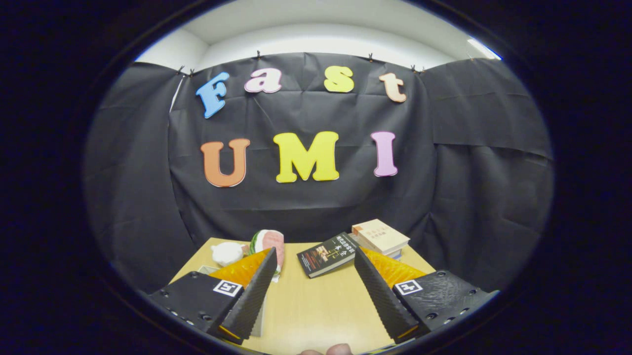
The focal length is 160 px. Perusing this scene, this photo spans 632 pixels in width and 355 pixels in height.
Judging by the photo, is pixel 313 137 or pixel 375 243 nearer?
pixel 375 243

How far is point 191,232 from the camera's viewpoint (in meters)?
0.80

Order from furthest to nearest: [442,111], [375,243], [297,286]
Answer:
1. [442,111]
2. [375,243]
3. [297,286]

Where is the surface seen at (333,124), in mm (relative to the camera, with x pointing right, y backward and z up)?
(71, -853, 362)

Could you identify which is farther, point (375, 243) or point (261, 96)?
point (261, 96)

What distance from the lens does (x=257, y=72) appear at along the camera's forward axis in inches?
29.28

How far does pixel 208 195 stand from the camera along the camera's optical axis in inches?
31.88

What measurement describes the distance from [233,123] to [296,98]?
414mm

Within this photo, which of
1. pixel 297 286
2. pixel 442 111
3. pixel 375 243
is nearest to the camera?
pixel 297 286

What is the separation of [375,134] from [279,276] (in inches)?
39.02

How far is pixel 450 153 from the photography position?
78.6 cm

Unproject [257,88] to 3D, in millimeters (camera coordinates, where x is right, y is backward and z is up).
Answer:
(-391, -766, 656)

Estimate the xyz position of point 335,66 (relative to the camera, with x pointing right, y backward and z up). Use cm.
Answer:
(10.3, -78.9, 87.4)

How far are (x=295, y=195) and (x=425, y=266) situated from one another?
2.644ft

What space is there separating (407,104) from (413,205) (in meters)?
0.82

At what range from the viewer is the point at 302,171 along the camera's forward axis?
0.87m

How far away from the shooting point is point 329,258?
58.0cm

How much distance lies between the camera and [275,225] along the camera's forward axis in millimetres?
882

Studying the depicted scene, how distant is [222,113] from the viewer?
30.41 inches

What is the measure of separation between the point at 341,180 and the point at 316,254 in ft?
1.57

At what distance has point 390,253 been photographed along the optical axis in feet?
1.74

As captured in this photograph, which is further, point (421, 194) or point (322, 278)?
point (421, 194)

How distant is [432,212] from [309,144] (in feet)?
3.40
